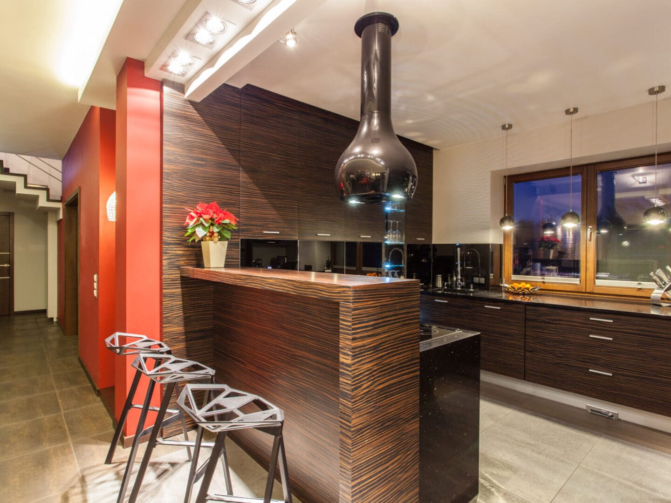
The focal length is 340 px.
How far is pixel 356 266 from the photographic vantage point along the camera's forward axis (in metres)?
3.86

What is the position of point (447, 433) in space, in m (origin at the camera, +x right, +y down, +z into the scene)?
(0.55, 0.90, 1.72)

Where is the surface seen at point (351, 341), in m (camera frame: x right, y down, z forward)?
(0.05, 0.33, 1.26)

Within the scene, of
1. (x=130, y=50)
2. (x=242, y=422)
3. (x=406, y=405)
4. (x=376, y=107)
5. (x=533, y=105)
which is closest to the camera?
(x=242, y=422)

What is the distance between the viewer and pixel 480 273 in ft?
14.4

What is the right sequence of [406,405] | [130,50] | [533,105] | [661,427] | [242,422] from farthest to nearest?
[533,105] > [661,427] > [130,50] > [406,405] > [242,422]

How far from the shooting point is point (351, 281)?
1436 mm

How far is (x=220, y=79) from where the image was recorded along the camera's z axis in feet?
7.38

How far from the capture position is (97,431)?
2494mm

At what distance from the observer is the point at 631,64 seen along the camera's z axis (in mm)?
2571

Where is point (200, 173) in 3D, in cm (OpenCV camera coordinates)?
(-102, -59, 257)

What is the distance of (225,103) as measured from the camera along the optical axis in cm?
274

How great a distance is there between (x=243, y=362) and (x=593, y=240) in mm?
3763

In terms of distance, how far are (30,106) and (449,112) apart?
409 centimetres

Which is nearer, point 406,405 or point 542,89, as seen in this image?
point 406,405

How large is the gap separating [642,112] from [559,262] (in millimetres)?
1622

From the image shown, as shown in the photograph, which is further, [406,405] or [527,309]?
[527,309]

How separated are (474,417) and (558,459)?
97 centimetres

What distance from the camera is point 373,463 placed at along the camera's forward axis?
4.47 feet

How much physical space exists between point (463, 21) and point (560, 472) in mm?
2833

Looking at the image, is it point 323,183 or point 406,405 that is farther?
point 323,183

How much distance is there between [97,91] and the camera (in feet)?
8.78

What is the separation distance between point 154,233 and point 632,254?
4.41 m
